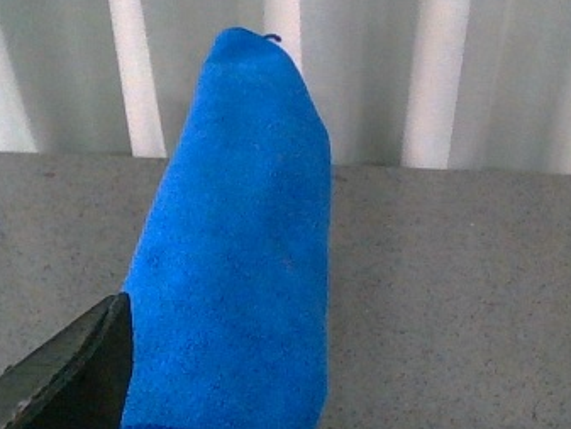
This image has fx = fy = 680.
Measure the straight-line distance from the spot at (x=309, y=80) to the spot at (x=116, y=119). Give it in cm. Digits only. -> 21.7
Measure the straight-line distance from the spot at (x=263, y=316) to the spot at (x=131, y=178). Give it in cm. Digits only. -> 39.3
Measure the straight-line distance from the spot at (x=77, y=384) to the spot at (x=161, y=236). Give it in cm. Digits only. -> 27.2
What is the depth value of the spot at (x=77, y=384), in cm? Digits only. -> 8.5
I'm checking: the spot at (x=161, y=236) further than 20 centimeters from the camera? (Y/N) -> Y
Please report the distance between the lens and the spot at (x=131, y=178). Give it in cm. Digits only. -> 67.4
